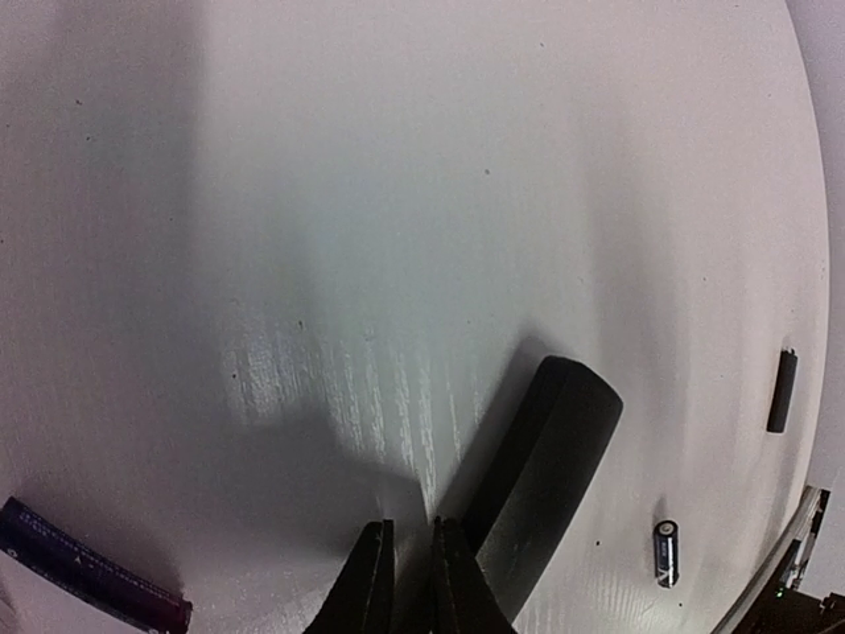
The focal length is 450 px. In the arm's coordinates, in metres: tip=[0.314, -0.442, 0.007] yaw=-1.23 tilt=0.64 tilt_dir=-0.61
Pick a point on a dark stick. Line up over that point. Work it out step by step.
Dark stick: pixel (782, 391)
Going straight down, the gripper lands at: (399, 532)
Error right in the image ≈ 0.291 m
Error up in the image ≈ -0.016 m (measured in the arm's xy plane; from this camera angle, the point appears above the landing spot)
Image right, in the arm's axes = (cos(yaw), sin(yaw)) = (cos(-1.23), sin(-1.23)) = (0.334, -0.942)
Image up, in the arm's axes = (-sin(yaw), cos(yaw)) = (0.942, 0.334)
Move = error right × image right + error up × image up = 0.291 × (0.334, -0.942) + (-0.016) × (0.942, 0.334) = (0.082, -0.279) m
Target = tip + move = (0.314, -0.442) + (0.082, -0.279) = (0.396, -0.721) m
Distance to move = √(0.082² + (-0.279)²) = 0.291 m
Lined up before moving (within 0.02 m)? 0.291 ≥ 0.02, so no
